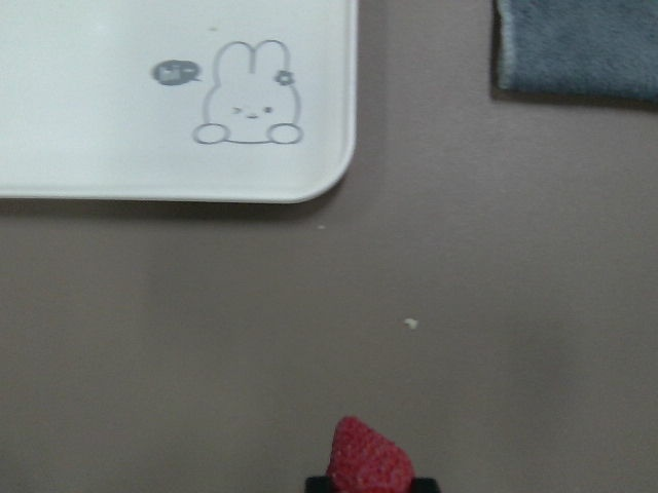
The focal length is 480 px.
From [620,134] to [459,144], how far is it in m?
0.082

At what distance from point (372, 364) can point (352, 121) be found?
0.124 m

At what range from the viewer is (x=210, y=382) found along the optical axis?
0.785 ft

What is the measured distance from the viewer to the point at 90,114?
0.274m

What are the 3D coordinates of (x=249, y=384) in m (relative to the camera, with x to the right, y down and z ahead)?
(-0.040, 0.070, 0.237)

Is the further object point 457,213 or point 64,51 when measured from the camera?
point 64,51

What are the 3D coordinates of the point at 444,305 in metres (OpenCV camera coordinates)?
(0.057, 0.030, 0.235)

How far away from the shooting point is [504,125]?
0.250 metres

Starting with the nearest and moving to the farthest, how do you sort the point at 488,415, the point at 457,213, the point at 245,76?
the point at 488,415 → the point at 457,213 → the point at 245,76

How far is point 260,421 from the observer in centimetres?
23.3

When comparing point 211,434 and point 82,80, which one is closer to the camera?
point 211,434

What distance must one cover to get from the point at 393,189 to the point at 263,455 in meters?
0.148

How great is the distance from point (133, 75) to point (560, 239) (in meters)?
0.251

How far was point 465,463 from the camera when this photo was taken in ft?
0.720

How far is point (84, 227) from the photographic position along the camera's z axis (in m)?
0.262

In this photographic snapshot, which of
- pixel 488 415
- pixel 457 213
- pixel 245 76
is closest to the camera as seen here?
pixel 488 415

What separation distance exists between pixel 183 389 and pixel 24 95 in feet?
0.652

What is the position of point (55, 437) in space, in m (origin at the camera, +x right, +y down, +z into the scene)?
(-0.140, 0.098, 0.241)

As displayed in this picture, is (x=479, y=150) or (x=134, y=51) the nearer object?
(x=479, y=150)

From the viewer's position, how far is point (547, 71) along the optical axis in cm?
24.0

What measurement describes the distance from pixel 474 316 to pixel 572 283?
50 mm

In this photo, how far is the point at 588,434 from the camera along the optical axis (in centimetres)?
21.7

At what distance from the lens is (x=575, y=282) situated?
9.11 inches
